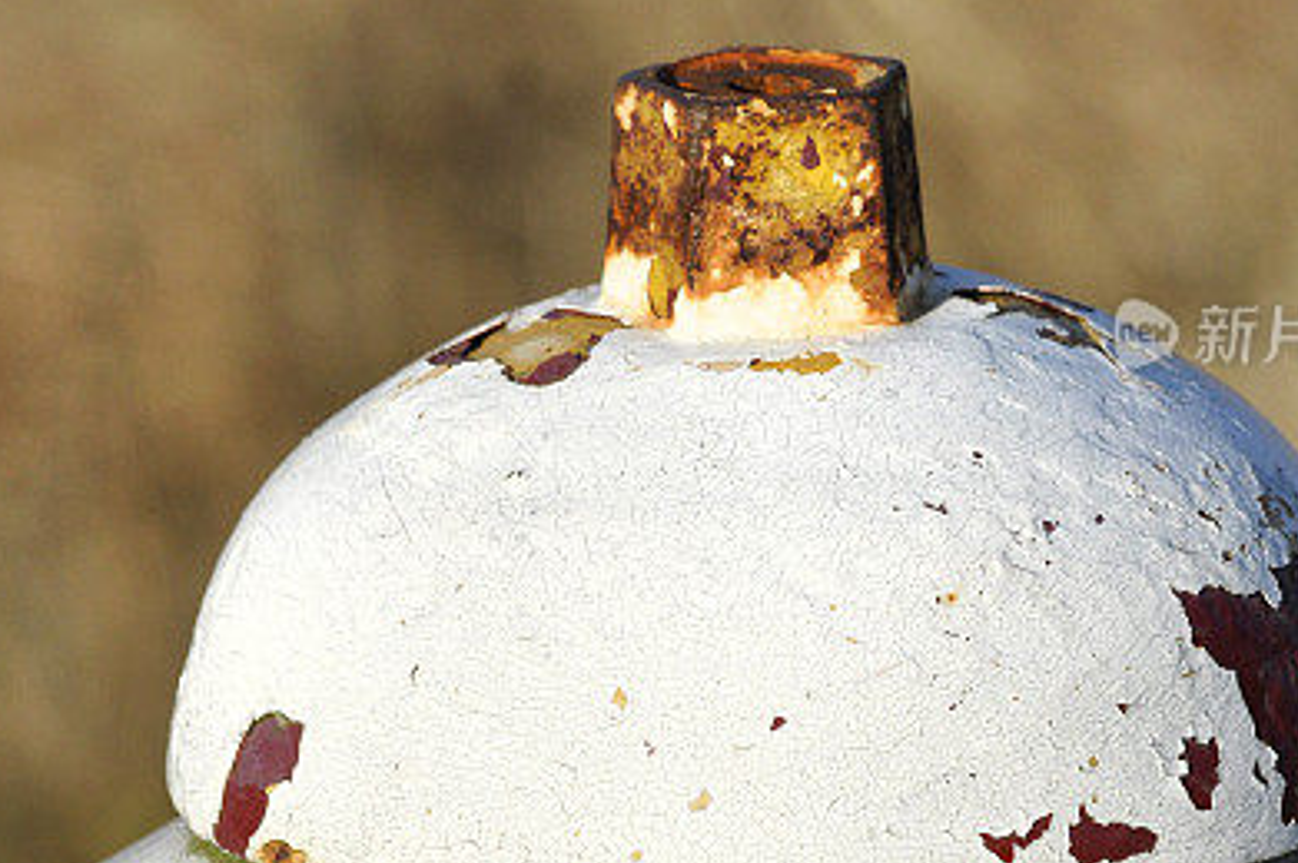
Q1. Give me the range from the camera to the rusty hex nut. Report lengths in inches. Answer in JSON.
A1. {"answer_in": 23.7}

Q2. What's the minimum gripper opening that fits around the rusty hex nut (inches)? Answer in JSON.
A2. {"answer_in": 1.6}

